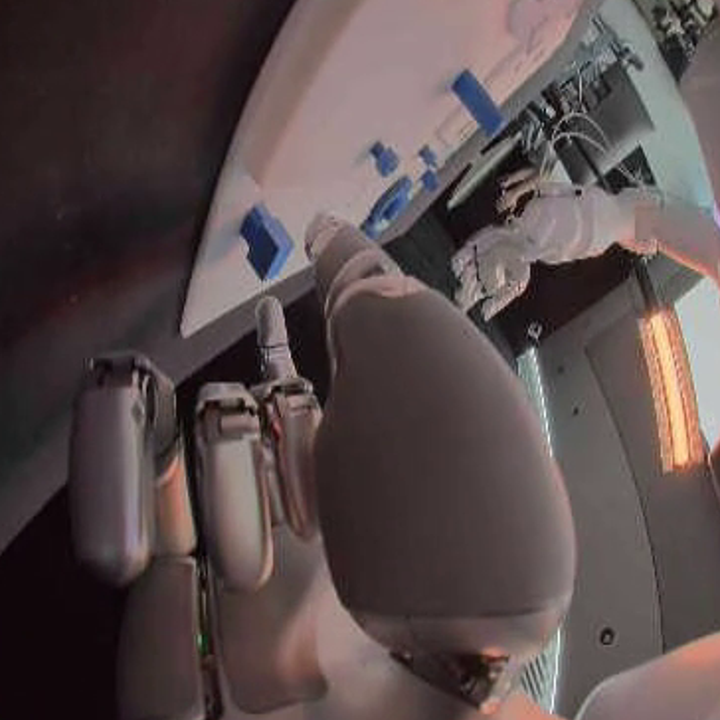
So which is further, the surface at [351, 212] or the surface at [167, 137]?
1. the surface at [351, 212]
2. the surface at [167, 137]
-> 1. the surface at [351, 212]
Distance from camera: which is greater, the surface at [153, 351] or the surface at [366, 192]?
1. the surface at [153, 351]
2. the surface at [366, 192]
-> 2. the surface at [366, 192]
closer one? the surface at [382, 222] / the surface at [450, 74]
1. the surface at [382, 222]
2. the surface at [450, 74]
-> 2. the surface at [450, 74]
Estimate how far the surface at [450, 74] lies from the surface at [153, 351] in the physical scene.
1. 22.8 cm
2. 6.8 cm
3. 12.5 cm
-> 1. 22.8 cm
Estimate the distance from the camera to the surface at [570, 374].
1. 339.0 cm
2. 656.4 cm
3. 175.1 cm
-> 3. 175.1 cm
